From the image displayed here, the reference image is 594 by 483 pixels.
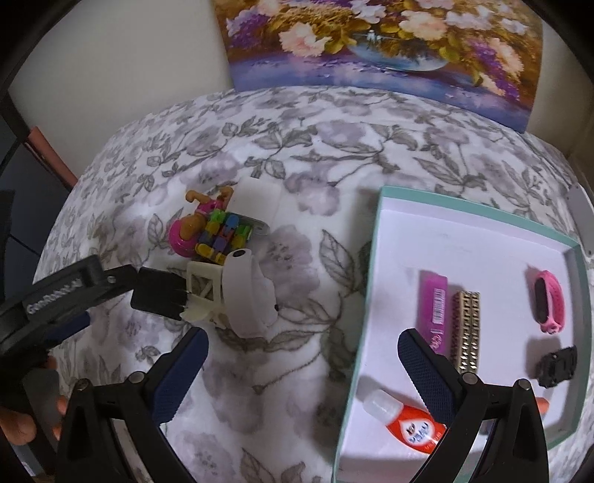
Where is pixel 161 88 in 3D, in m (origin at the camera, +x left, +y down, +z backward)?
(0.369, -0.459, -0.385)

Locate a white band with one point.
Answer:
[249,294]

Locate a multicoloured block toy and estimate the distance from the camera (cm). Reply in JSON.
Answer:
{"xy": [223, 238], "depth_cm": 16.9}

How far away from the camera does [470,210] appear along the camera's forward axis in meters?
0.159

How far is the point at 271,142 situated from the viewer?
0.243m

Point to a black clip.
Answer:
(557, 366)

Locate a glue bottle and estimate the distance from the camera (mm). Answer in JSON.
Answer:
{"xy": [405, 420], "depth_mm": 109}

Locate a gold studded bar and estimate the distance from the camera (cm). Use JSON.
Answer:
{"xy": [468, 331], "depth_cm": 12.8}

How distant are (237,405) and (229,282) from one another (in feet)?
0.324

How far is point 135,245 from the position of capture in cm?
22.8

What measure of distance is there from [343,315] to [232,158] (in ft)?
0.709

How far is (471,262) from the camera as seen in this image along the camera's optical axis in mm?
161

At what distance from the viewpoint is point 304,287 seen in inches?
7.05

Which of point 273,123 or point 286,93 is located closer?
point 273,123

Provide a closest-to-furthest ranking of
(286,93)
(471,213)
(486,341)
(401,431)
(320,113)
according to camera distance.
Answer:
(401,431), (486,341), (471,213), (320,113), (286,93)

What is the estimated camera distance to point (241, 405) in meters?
0.147

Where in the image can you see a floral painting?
[371,48]

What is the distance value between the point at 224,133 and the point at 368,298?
12.05 inches

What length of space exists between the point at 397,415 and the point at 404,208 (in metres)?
0.165

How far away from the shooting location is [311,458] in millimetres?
123

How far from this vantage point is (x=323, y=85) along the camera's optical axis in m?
0.314

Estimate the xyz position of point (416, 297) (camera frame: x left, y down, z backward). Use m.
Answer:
(-0.089, 0.027, -0.159)

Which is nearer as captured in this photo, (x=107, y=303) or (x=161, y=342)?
(x=161, y=342)
